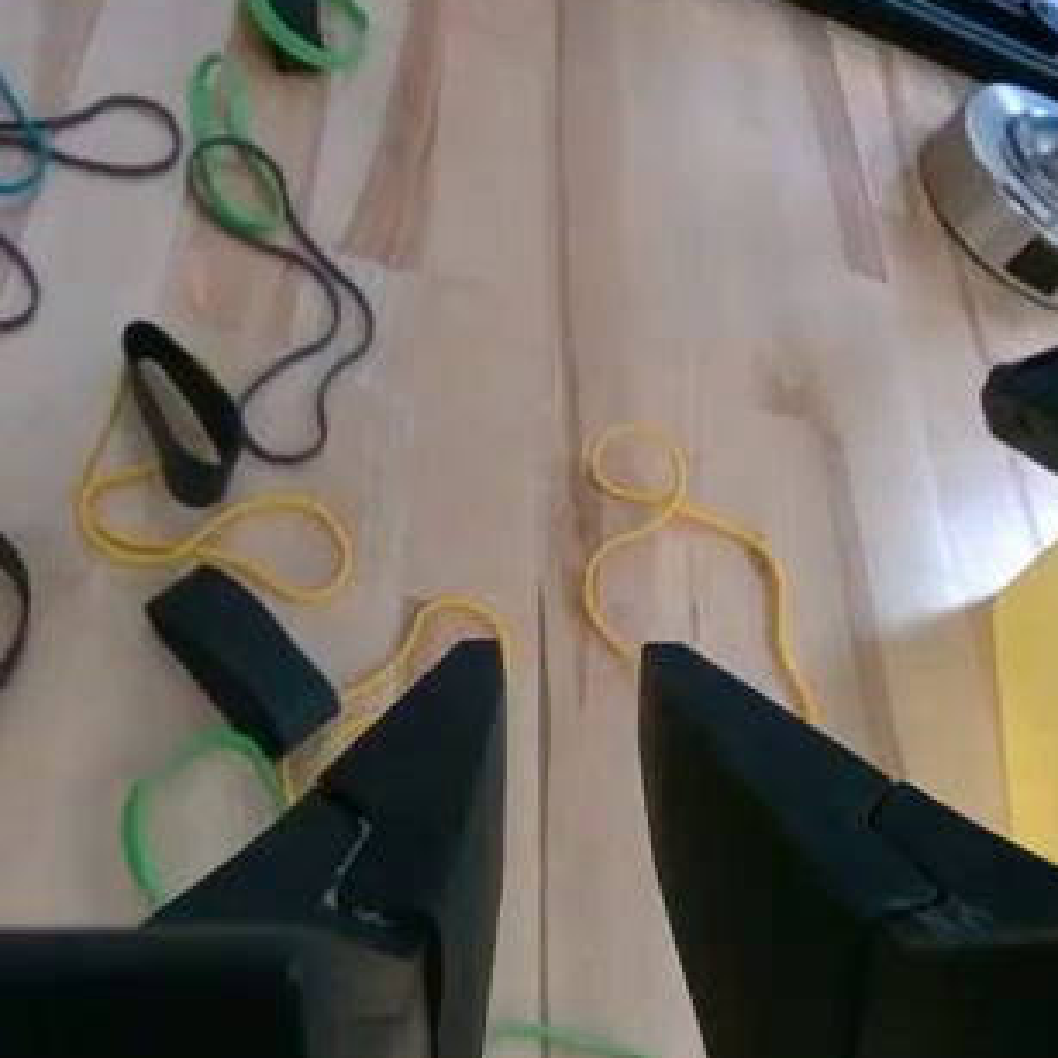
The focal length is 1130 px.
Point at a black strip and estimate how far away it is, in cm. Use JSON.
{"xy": [194, 470], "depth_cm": 30.8}
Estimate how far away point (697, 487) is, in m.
0.401
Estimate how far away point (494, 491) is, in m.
0.365
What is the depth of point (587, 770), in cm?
32.6
